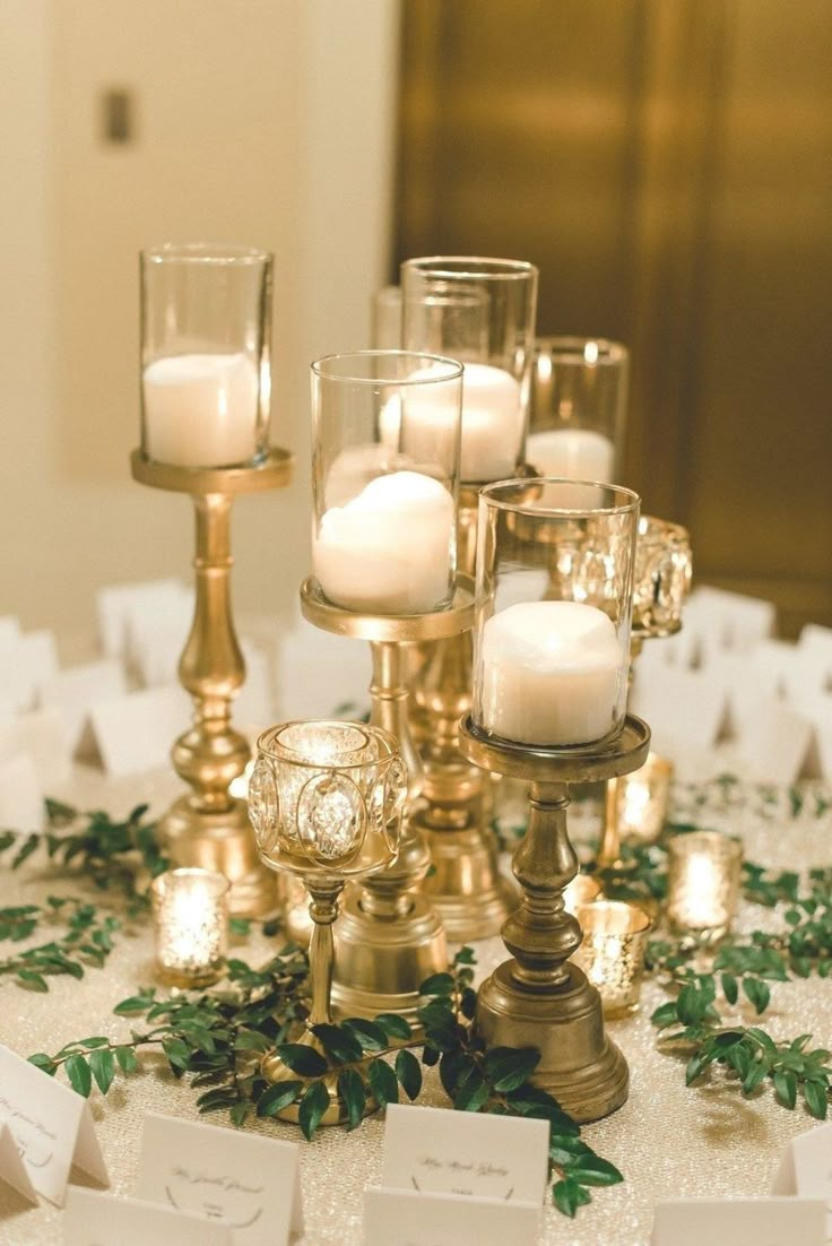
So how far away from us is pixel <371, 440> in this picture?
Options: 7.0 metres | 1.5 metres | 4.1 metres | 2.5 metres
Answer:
1.5 metres
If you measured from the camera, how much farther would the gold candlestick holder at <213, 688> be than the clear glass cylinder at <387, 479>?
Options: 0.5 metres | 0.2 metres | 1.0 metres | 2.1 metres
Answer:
0.2 metres
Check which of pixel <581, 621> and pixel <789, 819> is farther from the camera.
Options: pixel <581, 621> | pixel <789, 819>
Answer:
pixel <789, 819>
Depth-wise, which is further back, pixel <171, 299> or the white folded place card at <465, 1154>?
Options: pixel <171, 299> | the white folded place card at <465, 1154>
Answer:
pixel <171, 299>
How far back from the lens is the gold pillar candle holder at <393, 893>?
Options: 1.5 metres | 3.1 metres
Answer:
1.5 metres
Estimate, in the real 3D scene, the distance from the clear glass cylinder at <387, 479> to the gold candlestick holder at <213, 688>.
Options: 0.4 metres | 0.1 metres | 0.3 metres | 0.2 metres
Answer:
0.3 metres
